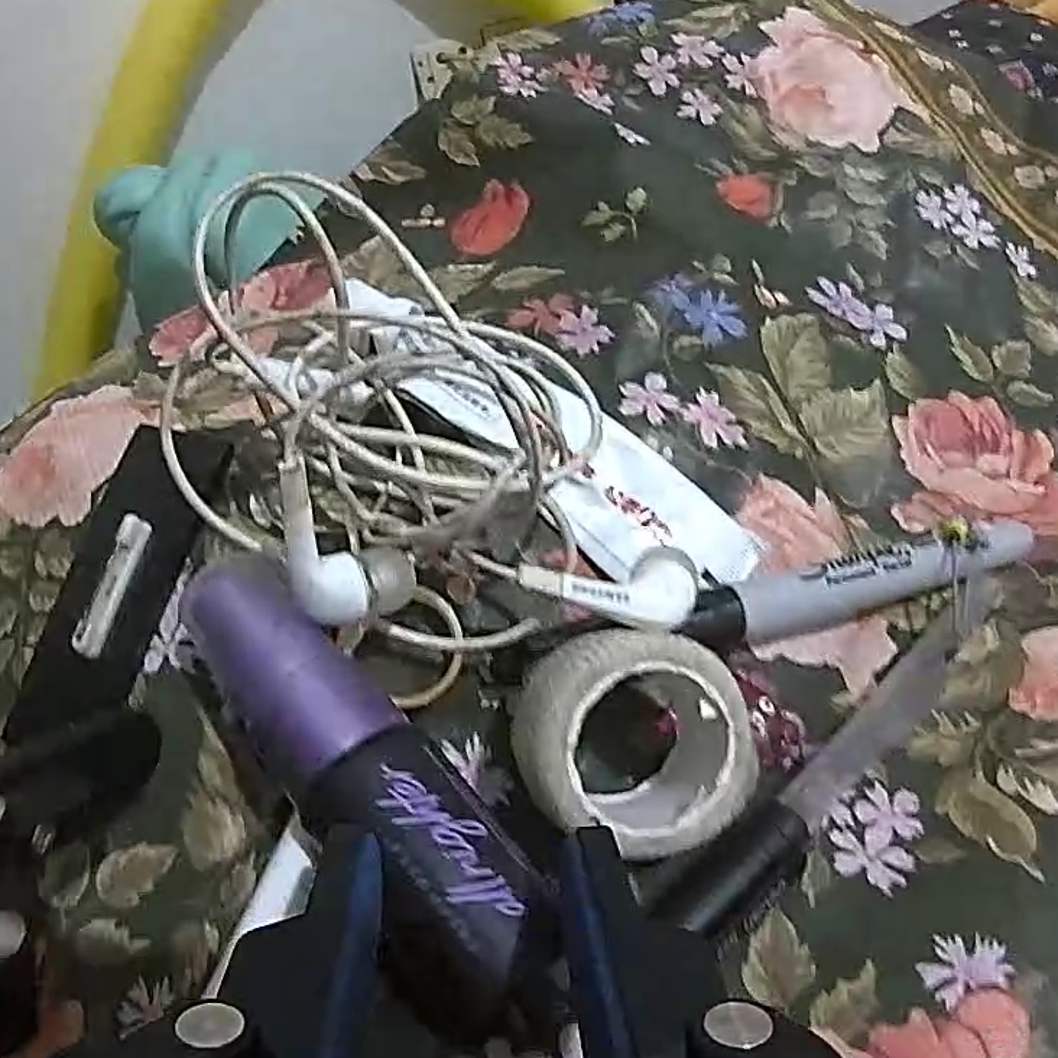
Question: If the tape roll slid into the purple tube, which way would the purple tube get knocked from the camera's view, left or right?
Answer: Left

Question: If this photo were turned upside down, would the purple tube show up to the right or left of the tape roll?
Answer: Right

